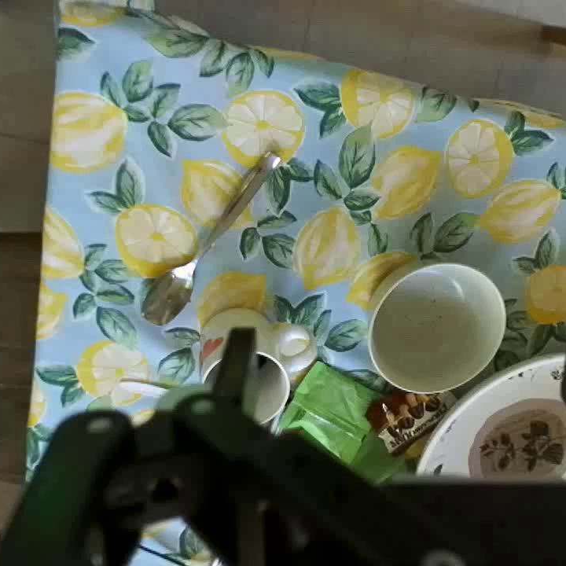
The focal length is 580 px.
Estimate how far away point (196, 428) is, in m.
0.108
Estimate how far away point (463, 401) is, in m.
0.606
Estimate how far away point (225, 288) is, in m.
0.593
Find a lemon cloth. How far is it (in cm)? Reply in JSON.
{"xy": [431, 175], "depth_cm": 58.9}
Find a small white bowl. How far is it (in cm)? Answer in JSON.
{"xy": [439, 319], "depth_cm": 64.1}
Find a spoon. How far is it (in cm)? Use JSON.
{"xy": [169, 293], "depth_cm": 56.4}
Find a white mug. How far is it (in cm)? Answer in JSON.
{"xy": [284, 343], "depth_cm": 58.1}
